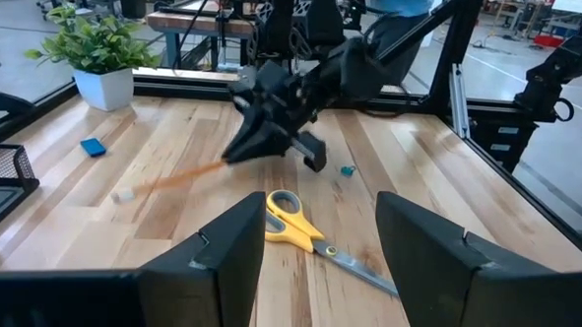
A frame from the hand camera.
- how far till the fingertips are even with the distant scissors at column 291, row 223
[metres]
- 0.196 metres
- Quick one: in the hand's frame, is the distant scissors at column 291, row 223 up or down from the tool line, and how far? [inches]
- down by 5.1 inches
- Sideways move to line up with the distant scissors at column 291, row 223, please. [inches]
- left by 0.7 inches
